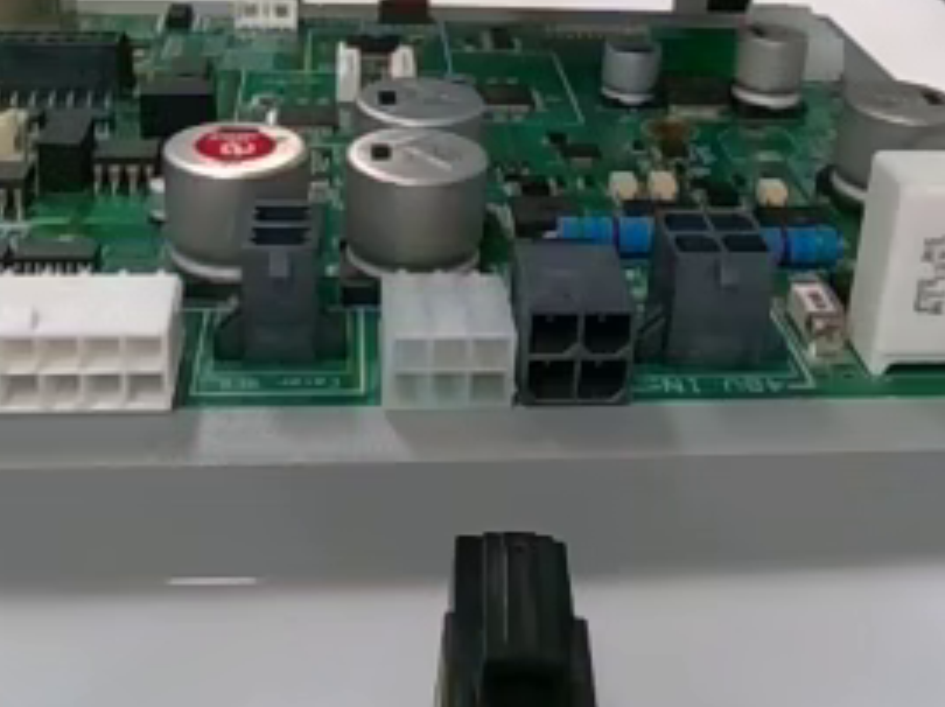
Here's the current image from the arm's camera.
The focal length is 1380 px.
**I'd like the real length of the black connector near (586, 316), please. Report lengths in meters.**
0.019

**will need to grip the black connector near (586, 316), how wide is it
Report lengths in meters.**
0.013

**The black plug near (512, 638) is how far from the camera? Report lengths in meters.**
0.118

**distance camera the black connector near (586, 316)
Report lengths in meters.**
0.154

